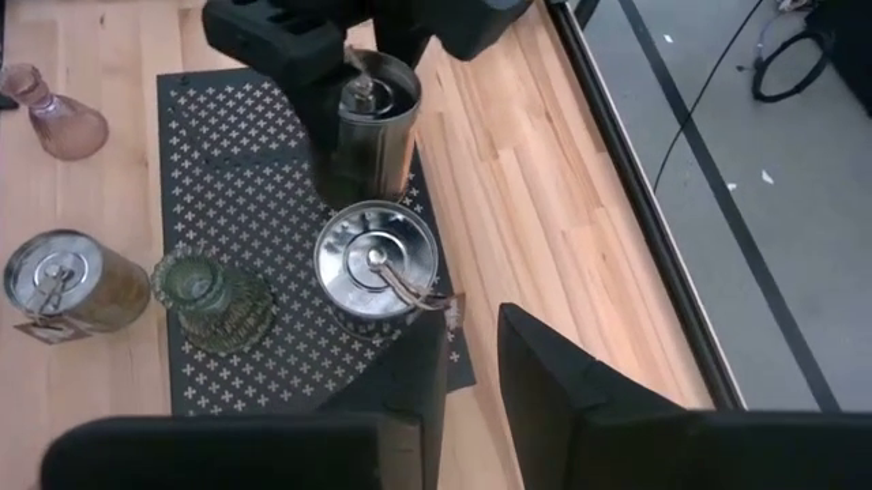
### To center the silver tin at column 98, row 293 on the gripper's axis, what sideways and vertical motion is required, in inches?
11.8 inches left, then 4.5 inches down

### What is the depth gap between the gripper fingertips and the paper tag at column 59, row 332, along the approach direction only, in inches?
9.5 inches

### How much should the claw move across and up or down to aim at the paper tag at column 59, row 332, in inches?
13.5 inches left, then 6.0 inches down

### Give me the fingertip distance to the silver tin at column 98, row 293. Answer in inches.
15.9 inches

